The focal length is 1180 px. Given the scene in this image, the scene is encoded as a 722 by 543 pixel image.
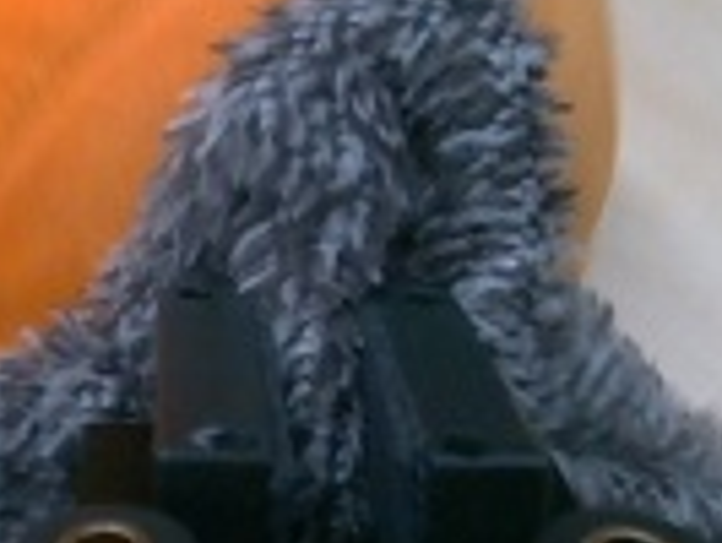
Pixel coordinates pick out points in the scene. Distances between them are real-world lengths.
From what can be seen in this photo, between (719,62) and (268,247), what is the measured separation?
0.173 metres

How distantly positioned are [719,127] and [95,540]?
0.608ft

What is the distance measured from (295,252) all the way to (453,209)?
1.4 cm

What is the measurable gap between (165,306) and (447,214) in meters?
0.024

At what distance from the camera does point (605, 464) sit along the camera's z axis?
0.096m

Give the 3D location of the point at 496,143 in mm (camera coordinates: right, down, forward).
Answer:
(10, -10, 97)

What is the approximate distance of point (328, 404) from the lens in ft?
0.281

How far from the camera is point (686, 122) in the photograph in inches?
8.99

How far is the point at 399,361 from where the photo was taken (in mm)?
81

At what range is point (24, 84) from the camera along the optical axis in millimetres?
127

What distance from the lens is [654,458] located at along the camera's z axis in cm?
9.7

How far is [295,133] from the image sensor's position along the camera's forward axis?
0.292 feet

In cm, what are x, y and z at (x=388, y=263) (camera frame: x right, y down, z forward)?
(0.2, -0.1, 9.2)

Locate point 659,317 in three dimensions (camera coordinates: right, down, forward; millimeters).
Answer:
(47, 7, 198)

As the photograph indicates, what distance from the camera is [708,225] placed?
0.212m

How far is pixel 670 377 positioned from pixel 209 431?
5.20 inches

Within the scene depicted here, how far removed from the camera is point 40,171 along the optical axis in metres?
0.123

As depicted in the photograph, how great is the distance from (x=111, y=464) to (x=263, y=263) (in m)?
0.019
